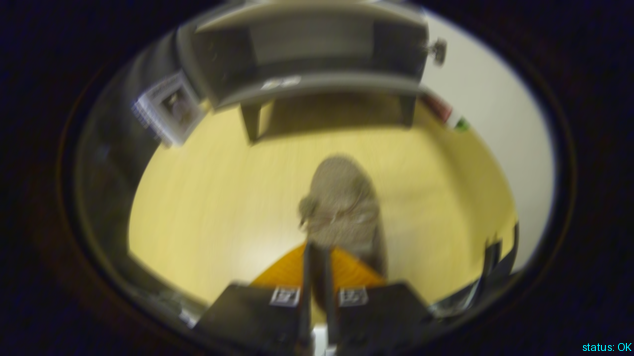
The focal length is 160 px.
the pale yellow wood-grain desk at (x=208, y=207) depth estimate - 0.232 metres
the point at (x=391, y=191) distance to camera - 0.233 metres
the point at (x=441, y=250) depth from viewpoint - 0.181 metres
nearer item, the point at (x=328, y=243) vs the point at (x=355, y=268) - the point at (x=355, y=268)
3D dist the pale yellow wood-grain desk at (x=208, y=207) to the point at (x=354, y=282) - 0.266 metres
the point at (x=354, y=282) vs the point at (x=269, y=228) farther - the point at (x=269, y=228)
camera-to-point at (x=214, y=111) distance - 0.181 metres
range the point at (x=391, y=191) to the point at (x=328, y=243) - 0.147 metres
